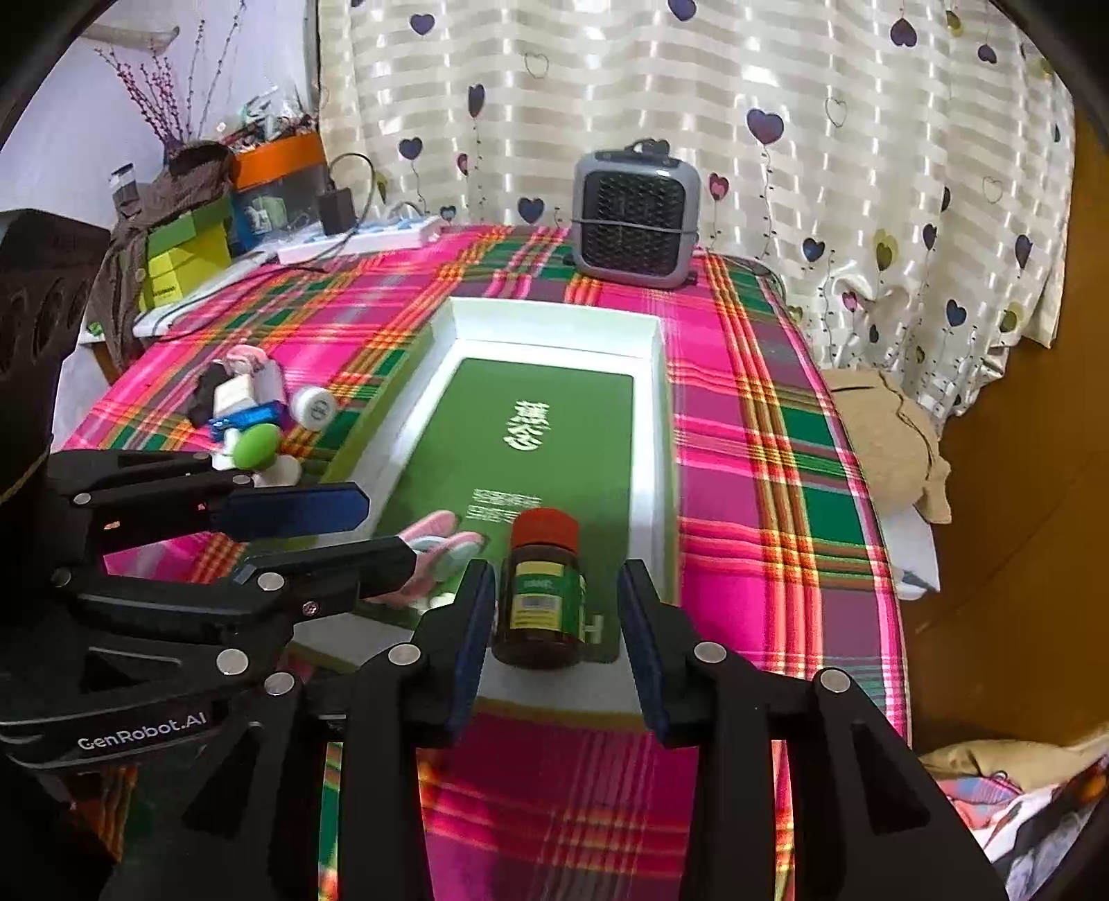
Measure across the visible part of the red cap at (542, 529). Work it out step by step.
True span ≈ 2.5 cm
Edge pixels: (512, 527), (578, 532)
Span in pixels = √((578 − 512)² + (532 − 527)²) = 66 px
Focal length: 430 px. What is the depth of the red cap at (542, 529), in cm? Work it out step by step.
Depth = focal length × true span / span in pixels = 430 × 2.5 / 66 = 16.3 cm
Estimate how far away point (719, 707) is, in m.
0.06
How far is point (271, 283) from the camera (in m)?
0.44
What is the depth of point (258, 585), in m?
0.08
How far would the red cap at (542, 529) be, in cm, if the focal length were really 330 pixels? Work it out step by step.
Depth = focal length × true span / span in pixels = 330 × 2.5 / 66 = 12.5 cm
